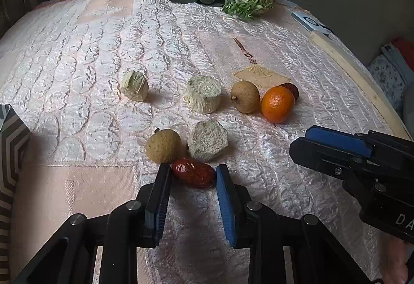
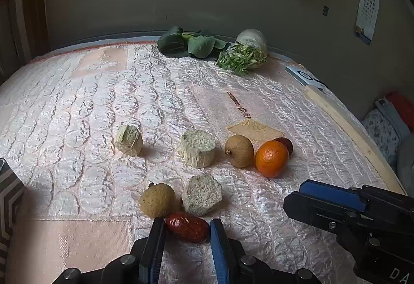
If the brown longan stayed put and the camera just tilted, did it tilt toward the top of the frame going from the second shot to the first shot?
No

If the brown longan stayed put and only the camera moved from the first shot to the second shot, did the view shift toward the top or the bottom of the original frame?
The top

